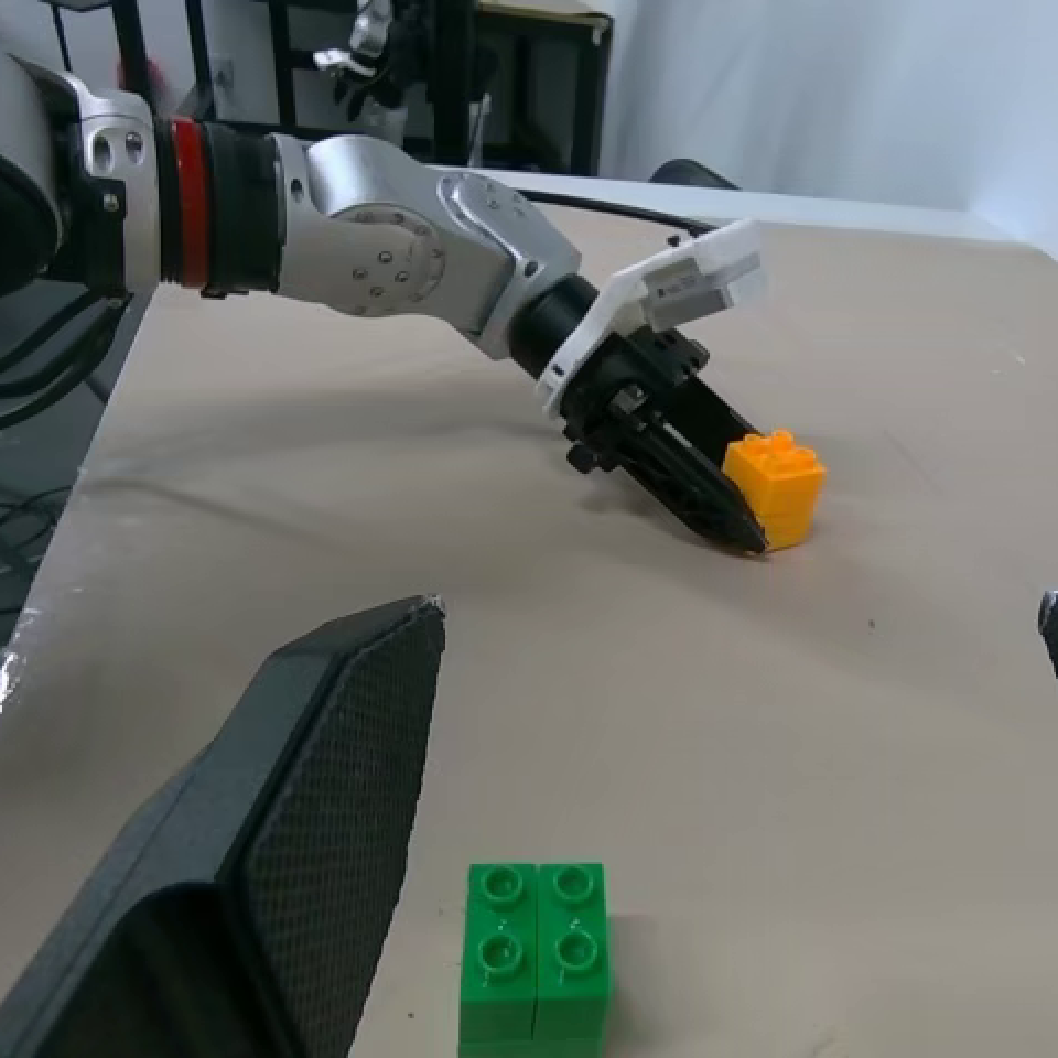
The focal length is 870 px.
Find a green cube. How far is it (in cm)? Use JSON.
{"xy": [527, 951], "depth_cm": 18.4}
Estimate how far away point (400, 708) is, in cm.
8.6
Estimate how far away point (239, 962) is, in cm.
6.0
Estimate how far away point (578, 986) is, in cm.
17.9
